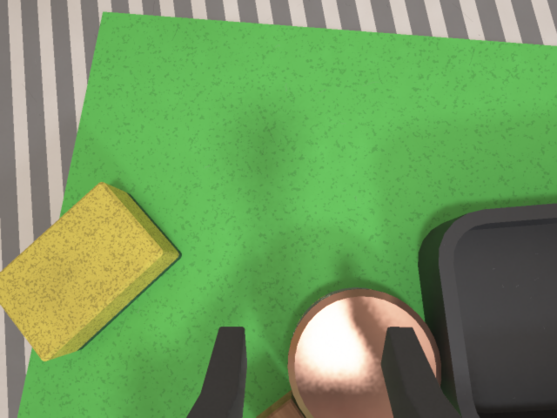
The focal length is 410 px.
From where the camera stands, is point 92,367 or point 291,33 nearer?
point 92,367

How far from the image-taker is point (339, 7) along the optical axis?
11.84 inches

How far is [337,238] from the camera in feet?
0.90

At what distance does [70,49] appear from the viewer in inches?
12.30

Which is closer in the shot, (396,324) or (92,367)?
(396,324)

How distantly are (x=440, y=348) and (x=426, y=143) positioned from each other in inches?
5.20

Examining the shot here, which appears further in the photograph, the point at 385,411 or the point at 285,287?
the point at 285,287

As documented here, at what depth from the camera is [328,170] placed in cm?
28.1

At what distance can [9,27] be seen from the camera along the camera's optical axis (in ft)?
1.05

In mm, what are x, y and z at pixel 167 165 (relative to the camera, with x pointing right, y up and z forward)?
(-78, 31, 291)

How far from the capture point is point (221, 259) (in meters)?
0.28

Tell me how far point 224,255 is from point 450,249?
14.1 centimetres

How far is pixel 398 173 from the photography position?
277 millimetres

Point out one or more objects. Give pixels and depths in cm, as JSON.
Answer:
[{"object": "sponge", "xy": [84, 272], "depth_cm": 24.2}, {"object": "can", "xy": [350, 353], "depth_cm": 22.8}]

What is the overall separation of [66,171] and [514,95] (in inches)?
12.49

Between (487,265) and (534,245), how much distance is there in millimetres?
32

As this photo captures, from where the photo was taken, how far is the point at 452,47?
288mm

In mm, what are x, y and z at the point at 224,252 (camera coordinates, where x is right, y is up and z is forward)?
(-36, -29, 278)
